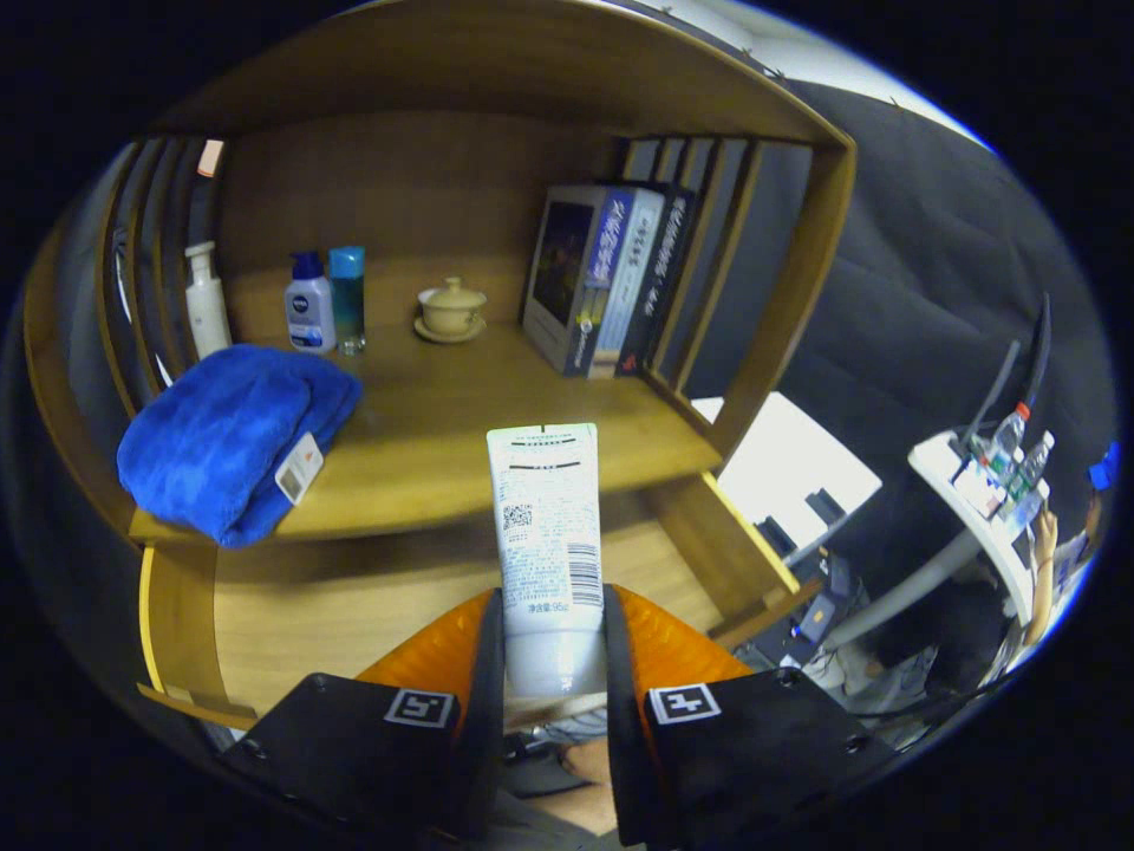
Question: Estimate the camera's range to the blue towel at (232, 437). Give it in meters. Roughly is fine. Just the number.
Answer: 0.20

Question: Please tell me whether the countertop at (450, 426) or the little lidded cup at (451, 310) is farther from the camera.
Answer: little lidded cup

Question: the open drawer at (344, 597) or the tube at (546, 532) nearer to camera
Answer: tube

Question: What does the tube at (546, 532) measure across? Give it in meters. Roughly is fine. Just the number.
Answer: 0.03

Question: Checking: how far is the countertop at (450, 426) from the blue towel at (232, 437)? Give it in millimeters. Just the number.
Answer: 196

